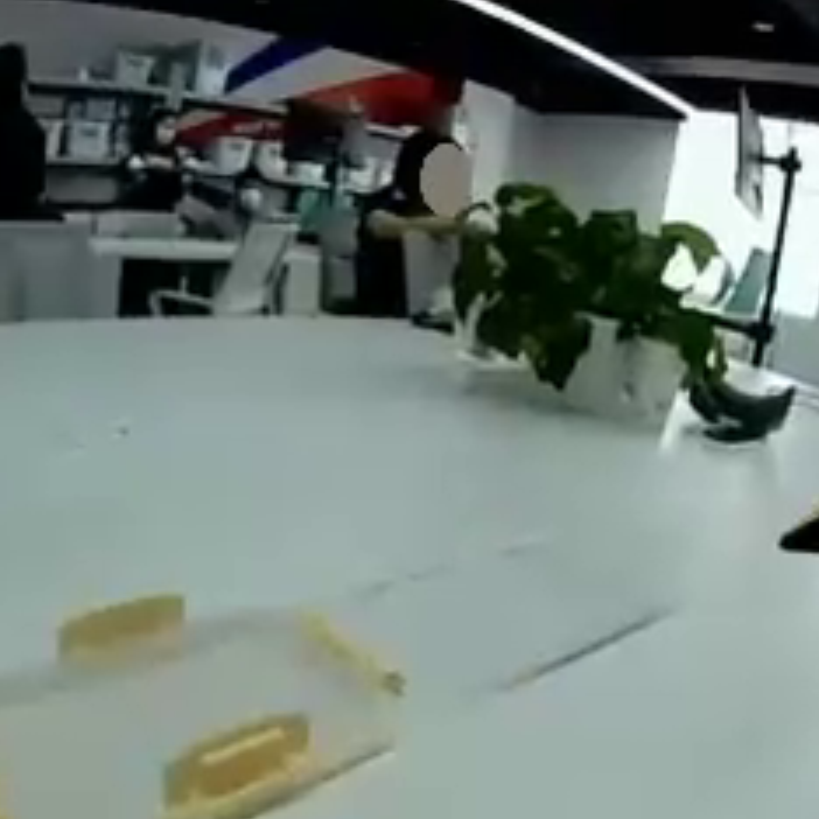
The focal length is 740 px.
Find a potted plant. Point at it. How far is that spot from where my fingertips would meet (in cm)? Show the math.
Where the fingertips would meet: at (435, 796), depth ≈ 12.4 cm
Potted plant: at (558, 292), depth ≈ 88.5 cm
Forward = object depth - fingertip depth = 88.5 - 12.4 = 76.1 cm
Right of the fingertips ≈ 13.7 cm
Down from the fingertips ≈ -31.9 cm
Straight-line distance = √(forward² + right² + down²) = √(76.1² + 13.7² + (-31.9)²) = 83.6 cm
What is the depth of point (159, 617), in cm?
31.2
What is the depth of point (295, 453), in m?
0.622
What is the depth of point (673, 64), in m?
4.528
